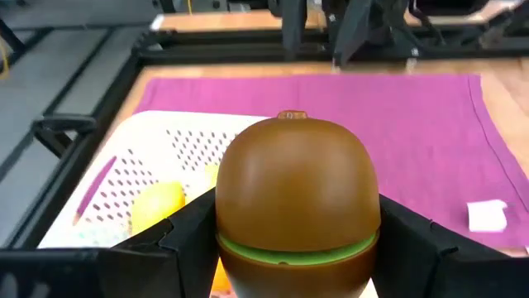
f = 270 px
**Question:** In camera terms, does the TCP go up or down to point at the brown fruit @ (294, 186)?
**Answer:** Up

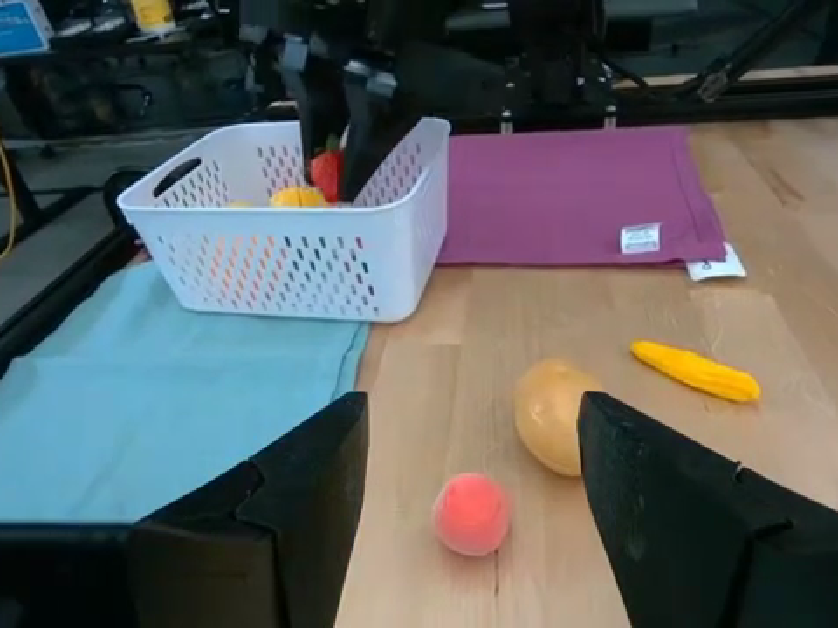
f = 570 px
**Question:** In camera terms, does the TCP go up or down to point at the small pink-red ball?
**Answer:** Down

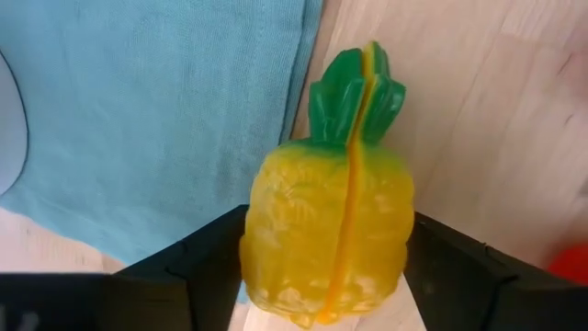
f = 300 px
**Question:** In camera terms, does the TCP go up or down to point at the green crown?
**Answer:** Up

